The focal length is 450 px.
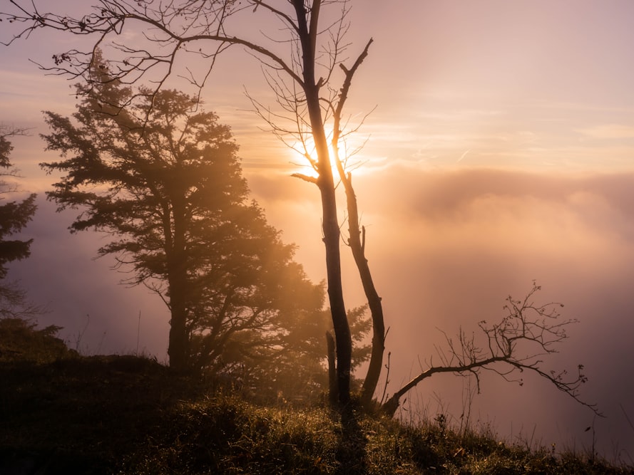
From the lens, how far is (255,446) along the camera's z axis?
15.9 ft

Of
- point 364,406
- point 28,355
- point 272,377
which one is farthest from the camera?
point 272,377

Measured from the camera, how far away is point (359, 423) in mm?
6166

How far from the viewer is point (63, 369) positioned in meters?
8.74

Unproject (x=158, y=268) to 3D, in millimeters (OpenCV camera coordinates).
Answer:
(-5586, 1085, 15786)

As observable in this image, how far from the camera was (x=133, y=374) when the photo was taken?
28.7ft

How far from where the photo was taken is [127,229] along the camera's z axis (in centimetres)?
1683

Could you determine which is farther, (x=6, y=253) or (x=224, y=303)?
(x=6, y=253)

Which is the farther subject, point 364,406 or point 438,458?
point 364,406

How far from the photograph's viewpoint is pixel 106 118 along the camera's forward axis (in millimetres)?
16380

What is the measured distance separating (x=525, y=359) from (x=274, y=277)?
473 inches

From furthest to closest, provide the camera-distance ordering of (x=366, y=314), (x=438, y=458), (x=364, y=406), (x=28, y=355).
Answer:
(x=366, y=314) → (x=28, y=355) → (x=364, y=406) → (x=438, y=458)

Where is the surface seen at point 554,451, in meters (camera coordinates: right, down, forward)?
(2.89, 2.62, 5.40)

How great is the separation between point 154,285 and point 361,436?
13559 mm

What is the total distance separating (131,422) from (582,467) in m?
5.43

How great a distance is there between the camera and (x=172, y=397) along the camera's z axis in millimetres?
6863

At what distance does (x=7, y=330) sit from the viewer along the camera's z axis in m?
13.3

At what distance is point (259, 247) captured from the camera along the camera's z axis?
692 inches

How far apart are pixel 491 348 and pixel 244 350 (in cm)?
1293

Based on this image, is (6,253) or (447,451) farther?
(6,253)

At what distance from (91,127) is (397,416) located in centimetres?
1519

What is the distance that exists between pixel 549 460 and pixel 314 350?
16113mm

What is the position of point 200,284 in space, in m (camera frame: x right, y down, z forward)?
(-4.23, 1.72, 16.26)
